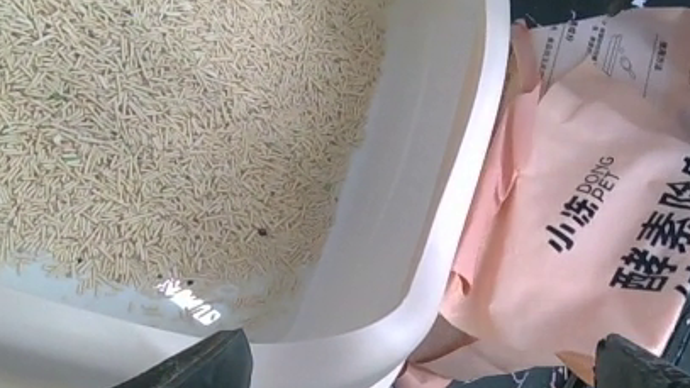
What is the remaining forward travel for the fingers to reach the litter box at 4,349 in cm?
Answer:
1.1 centimetres
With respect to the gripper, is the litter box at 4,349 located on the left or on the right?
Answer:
left
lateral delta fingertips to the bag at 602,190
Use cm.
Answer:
right 7.9 centimetres
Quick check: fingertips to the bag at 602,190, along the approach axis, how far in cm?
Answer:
13.3 centimetres
